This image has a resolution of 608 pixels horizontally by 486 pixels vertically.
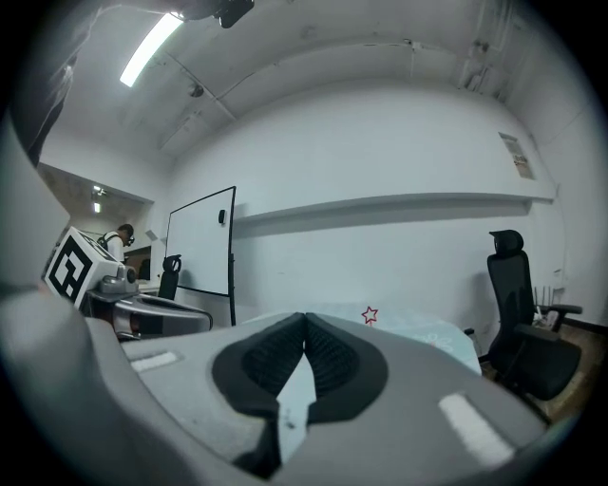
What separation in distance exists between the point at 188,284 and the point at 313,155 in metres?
1.65

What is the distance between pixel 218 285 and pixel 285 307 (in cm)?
57.6

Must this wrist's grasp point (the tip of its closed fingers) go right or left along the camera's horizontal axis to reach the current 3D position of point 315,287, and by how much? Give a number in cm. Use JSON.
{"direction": "right", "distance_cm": 8.8}

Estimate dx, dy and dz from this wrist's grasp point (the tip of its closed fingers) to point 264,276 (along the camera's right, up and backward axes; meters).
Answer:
(-0.356, -0.256, -1.121)

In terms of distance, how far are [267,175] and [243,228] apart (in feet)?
1.86

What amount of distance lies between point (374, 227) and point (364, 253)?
216 mm

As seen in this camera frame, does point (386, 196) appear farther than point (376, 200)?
No

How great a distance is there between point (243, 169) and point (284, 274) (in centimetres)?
111.8

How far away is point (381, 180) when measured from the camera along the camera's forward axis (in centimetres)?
89.3

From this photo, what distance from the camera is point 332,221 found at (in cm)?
111.4

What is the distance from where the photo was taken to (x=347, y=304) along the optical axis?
0.97 m

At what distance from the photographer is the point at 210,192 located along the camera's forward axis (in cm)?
142.5

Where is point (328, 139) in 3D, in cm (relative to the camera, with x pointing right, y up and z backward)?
(19.4, 87.9, -106.4)

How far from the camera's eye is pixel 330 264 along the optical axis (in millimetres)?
1078

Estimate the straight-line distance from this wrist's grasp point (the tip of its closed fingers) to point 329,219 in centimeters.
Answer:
106.1

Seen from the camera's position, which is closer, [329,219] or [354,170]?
[354,170]

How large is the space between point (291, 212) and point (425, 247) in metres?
1.07

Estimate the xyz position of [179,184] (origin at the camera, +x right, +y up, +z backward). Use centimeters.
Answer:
(-204.0, 92.7, -178.1)

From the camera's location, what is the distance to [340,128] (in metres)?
1.05

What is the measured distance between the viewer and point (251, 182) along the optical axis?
1.24 meters

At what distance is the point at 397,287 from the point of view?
908mm

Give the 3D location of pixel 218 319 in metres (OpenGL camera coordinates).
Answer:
(-0.948, -0.851, -1.322)

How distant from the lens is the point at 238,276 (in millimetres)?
1311

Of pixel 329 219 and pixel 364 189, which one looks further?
pixel 329 219

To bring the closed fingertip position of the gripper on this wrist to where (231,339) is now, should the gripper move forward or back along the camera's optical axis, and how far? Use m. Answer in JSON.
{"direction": "back", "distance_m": 0.042}
